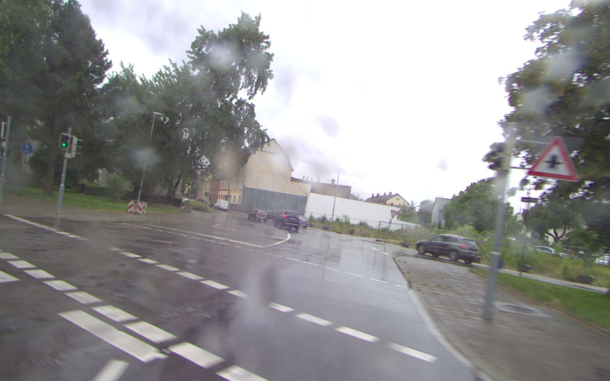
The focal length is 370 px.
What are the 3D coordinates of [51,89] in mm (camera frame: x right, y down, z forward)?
(-13753, -5242, 19441)

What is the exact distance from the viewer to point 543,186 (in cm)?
1106

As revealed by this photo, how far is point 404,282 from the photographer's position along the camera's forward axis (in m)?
10.5

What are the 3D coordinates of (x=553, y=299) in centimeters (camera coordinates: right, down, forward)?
(609, 258, 924)

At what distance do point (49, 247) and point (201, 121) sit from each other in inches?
1204

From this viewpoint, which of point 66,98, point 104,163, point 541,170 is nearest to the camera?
point 541,170

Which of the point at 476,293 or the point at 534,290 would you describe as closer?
the point at 476,293

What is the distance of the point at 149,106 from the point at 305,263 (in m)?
28.9

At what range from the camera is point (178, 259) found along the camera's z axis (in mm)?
8104

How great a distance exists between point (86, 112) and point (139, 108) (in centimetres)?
1584

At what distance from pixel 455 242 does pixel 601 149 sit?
600 inches

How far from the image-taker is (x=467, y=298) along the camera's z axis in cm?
858

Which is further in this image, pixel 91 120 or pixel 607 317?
pixel 91 120

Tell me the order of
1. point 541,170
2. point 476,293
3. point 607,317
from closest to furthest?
point 541,170 → point 607,317 → point 476,293

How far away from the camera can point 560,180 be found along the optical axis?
680cm

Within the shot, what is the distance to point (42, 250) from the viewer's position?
23.2 feet

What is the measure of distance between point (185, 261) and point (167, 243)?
9.17ft

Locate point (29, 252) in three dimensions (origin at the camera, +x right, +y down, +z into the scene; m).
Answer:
(-5.26, 1.13, 6.68)

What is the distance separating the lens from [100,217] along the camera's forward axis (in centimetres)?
1576

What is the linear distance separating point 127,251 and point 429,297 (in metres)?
6.94

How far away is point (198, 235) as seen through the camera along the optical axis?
46.9 feet

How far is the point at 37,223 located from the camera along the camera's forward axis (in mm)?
11232

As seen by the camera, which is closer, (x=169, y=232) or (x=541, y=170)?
(x=541, y=170)
